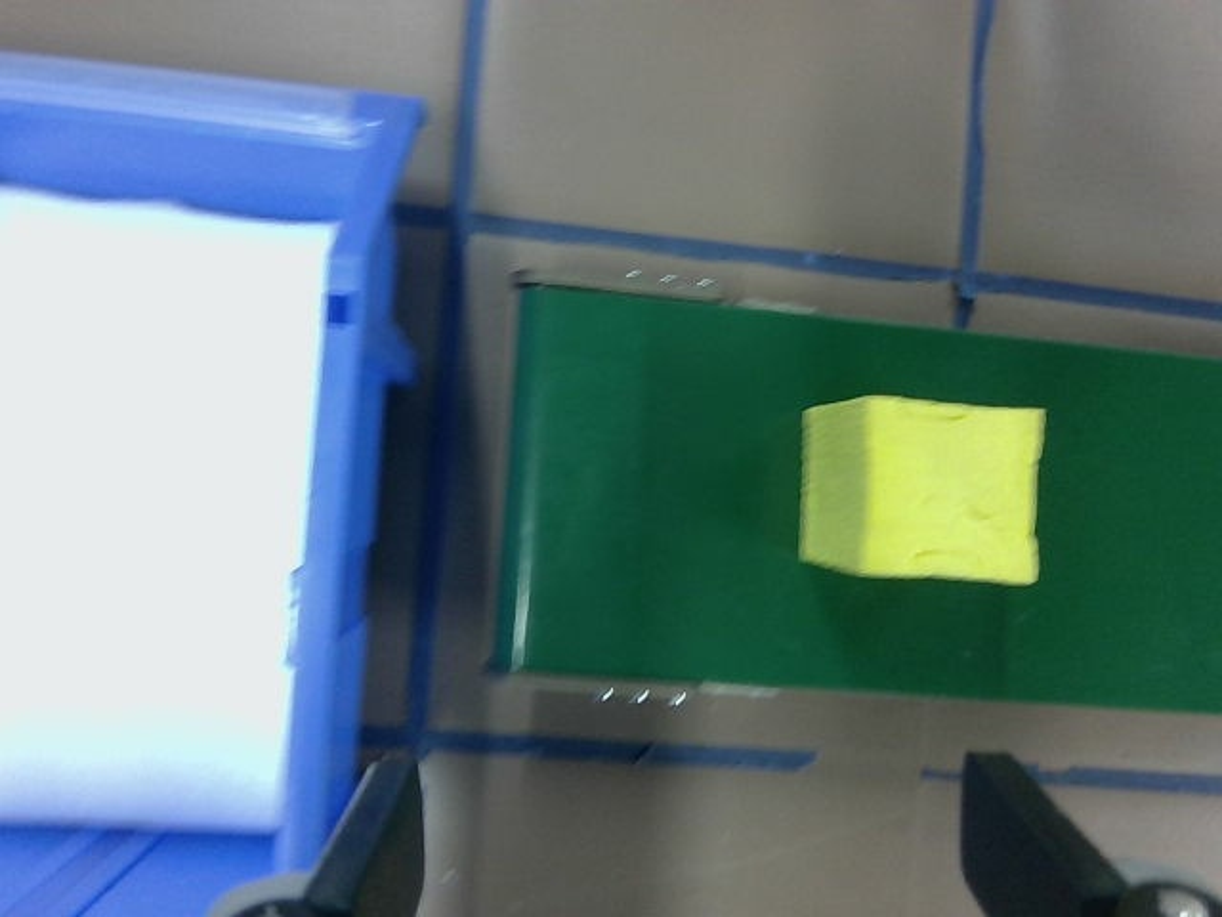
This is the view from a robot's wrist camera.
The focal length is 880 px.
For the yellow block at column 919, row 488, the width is 8 centimetres.
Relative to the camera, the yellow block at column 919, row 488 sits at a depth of 29 centimetres.
